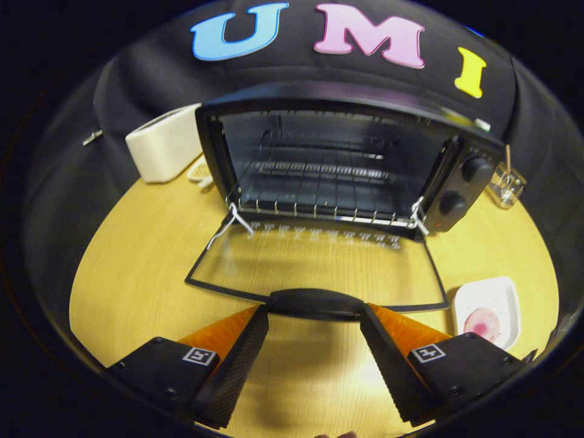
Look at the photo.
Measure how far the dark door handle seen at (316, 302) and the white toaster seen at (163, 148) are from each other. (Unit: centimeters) 41.7 cm.
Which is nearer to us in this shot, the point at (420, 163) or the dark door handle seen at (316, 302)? The dark door handle seen at (316, 302).
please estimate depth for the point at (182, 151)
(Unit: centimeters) 37.9 cm.
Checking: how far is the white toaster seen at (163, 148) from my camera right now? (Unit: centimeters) 32.5 cm.
